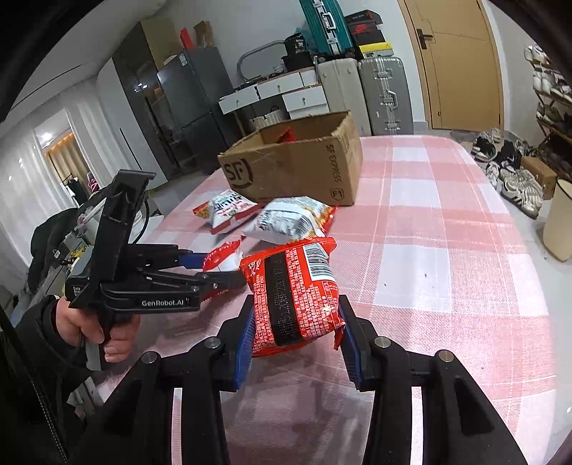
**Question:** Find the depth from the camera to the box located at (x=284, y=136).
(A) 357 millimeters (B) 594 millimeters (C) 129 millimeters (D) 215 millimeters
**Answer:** A

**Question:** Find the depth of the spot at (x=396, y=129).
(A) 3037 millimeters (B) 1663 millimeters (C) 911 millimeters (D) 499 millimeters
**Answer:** B

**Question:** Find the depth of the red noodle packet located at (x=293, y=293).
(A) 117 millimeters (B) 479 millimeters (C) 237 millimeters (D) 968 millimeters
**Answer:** A

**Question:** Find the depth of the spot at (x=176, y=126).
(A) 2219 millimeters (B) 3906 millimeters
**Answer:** A

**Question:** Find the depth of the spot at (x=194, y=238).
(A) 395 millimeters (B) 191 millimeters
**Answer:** A

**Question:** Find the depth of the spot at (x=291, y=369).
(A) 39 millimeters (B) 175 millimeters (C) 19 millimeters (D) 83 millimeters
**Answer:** B

